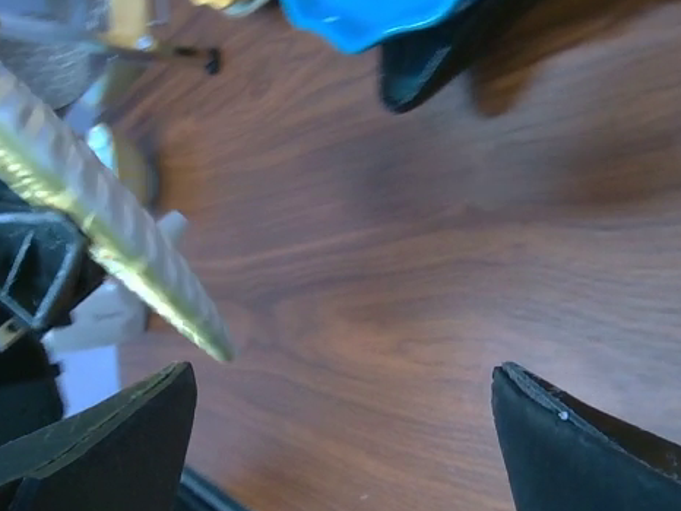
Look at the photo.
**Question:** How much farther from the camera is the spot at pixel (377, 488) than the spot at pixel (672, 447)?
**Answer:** 27.3 cm.

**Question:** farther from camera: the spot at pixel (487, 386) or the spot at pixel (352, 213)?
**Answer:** The spot at pixel (352, 213).

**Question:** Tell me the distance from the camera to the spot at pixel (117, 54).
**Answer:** 47.3 cm.

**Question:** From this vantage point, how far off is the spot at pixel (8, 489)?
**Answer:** 6.6 cm.

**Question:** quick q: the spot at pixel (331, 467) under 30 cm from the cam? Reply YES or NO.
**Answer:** NO.

